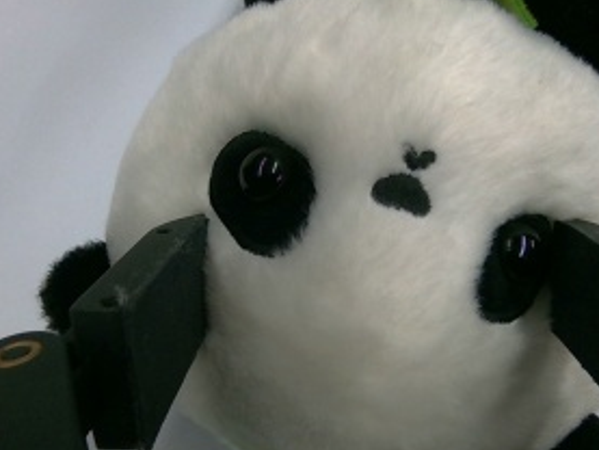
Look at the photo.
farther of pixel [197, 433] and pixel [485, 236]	pixel [197, 433]
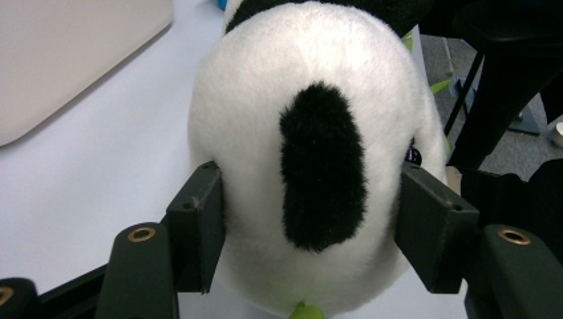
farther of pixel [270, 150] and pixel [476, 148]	pixel [476, 148]
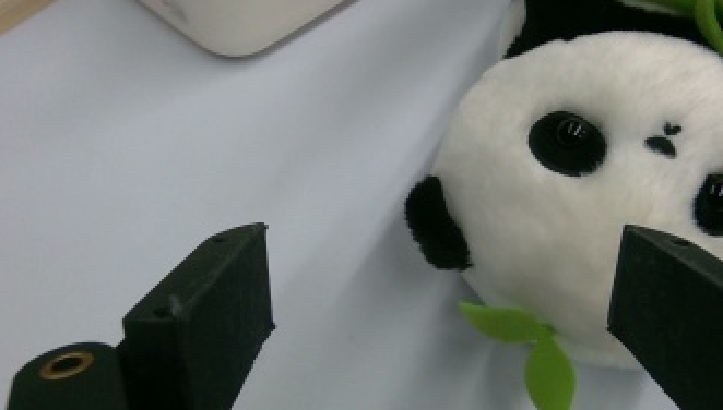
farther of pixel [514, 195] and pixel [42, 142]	pixel [42, 142]
